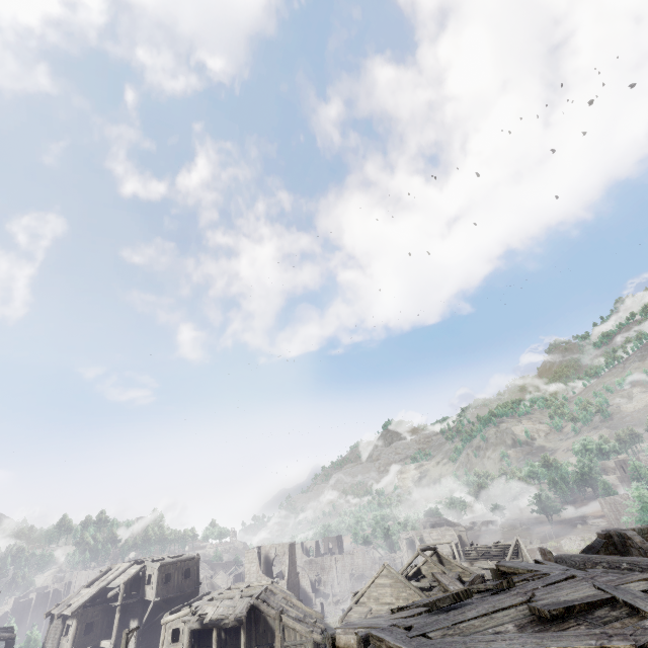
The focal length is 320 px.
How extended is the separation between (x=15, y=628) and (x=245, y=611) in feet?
200

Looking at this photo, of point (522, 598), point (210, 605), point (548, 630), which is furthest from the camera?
point (210, 605)

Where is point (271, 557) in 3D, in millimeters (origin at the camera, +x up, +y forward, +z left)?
(-36488, 50656, 8152)

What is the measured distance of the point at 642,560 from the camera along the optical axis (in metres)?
7.40

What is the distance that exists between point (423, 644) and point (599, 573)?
15.5 feet

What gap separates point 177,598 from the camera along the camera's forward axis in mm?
36156

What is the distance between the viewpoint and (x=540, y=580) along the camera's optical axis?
6.61 m

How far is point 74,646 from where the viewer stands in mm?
30094

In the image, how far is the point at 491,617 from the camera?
4.98 m

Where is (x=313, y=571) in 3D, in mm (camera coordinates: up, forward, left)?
(-58499, 76562, 2512)

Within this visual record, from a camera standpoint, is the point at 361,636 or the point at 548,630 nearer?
the point at 548,630

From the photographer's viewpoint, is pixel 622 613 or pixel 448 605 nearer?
pixel 622 613

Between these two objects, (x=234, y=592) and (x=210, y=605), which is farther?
(x=234, y=592)

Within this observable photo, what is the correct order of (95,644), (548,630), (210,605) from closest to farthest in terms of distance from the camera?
(548,630), (210,605), (95,644)

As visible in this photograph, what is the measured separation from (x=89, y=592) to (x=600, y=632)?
47.2 m

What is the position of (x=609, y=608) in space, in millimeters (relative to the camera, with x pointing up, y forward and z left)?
(-4184, 4773, -4199)

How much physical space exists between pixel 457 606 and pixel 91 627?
143 ft

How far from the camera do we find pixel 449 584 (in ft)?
27.4

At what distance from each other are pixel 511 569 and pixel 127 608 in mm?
43537

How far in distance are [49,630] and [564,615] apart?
49.1m

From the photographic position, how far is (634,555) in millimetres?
23500

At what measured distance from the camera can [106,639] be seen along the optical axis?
32000 millimetres

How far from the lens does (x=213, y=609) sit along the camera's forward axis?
27.1 meters
